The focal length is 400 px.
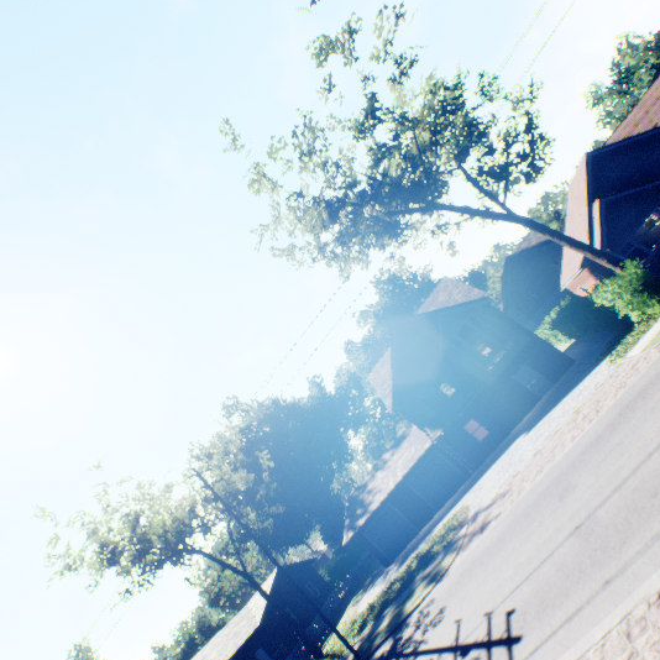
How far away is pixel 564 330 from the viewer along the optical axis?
31874 mm

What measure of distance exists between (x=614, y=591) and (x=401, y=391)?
23.4 m

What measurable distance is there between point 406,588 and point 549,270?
49135 mm

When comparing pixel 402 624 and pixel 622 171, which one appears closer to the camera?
pixel 402 624

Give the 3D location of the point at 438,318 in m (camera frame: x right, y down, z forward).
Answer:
(7.57, -0.74, 28.09)

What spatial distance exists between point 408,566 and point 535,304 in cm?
4376

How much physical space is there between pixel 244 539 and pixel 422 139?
93.5 feet

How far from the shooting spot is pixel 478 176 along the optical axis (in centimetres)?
2376

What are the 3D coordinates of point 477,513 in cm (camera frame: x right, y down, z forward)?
(707, 883, 1871)

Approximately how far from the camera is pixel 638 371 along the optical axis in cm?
1432

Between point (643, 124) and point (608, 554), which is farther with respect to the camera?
point (643, 124)

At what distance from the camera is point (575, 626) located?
7.00 m

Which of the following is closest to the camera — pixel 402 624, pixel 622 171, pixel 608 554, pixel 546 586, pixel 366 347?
pixel 608 554

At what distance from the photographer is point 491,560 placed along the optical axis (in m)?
12.7

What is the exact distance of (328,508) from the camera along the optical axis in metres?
55.7

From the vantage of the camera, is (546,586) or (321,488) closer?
(546,586)

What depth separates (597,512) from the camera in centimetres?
941

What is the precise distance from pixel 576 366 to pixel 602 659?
72.1 ft

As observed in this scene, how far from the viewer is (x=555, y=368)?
26704 mm

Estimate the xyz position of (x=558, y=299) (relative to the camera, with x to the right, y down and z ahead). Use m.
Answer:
(30.61, -3.89, 54.57)

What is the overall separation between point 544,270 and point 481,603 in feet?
175

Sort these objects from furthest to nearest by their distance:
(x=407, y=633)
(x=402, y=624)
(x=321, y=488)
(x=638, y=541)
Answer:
(x=321, y=488)
(x=402, y=624)
(x=407, y=633)
(x=638, y=541)

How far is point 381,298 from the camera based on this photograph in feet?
248
